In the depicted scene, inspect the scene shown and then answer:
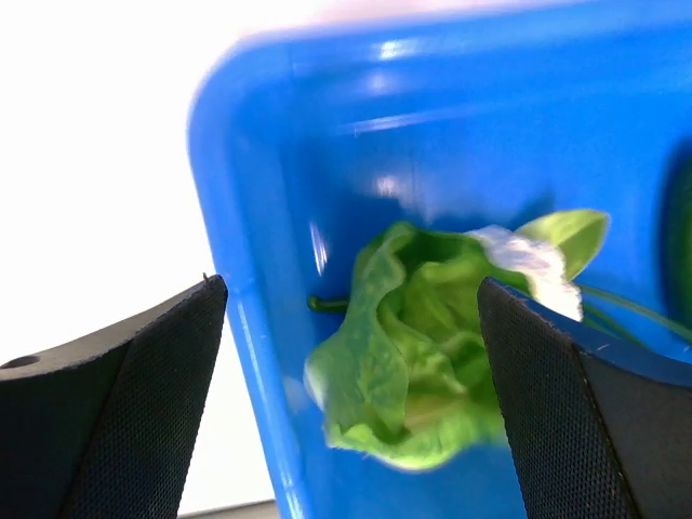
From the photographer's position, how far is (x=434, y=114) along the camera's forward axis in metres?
0.313

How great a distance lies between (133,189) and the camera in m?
0.319

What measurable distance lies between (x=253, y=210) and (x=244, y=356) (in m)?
0.076

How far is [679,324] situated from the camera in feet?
1.156

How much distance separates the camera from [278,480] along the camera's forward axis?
0.730 feet

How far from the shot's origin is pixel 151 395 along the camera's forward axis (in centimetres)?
9.0

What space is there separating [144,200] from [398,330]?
229 millimetres

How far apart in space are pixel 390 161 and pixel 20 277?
0.305m

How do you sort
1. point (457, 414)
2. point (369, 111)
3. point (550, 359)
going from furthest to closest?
point (369, 111) → point (457, 414) → point (550, 359)

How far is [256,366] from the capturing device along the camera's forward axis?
0.208 m

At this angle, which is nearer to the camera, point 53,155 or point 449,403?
point 449,403

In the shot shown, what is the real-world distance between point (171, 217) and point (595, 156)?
341 mm

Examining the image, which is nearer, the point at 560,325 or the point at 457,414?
the point at 560,325

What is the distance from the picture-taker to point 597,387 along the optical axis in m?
0.076

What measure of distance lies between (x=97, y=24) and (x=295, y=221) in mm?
198

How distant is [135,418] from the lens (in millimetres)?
84

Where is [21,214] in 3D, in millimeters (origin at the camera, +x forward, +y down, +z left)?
(314, -18, 252)

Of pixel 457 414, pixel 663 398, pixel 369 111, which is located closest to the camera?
pixel 663 398

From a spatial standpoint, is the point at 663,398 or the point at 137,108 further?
the point at 137,108

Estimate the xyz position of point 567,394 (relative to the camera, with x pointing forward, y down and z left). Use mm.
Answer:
(86, 33, -46)

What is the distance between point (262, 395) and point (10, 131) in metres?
0.274

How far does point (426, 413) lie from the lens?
20.0 centimetres

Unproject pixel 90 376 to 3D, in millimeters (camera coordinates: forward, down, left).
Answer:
(71, 24, 45)
